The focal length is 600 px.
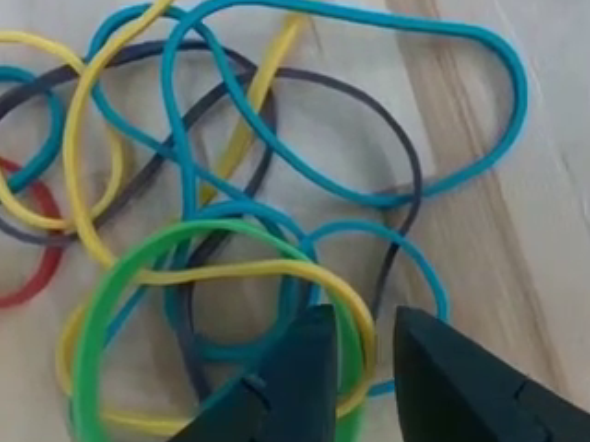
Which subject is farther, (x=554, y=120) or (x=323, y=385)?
(x=554, y=120)

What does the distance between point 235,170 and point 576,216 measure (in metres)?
0.069

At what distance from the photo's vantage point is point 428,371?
8.4 cm

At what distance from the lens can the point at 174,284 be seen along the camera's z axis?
11.9 cm

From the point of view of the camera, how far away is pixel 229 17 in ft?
0.406

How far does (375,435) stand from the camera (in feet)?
0.388

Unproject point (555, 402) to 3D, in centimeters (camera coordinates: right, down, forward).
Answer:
(3.1, 2.2, 7.0)

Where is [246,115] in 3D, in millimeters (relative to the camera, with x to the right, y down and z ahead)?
(-9, -20, 117)

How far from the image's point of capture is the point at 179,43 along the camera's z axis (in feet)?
0.398

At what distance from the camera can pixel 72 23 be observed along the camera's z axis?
12.6cm

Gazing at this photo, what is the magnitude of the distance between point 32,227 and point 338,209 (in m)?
0.062

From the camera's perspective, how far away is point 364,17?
0.389ft

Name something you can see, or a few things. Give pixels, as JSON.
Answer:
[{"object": "yellow strand", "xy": [369, 334]}]

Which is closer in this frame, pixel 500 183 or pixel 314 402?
pixel 314 402

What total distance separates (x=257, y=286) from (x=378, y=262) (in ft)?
0.081

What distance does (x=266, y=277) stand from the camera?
0.395 ft

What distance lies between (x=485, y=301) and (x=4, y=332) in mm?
98
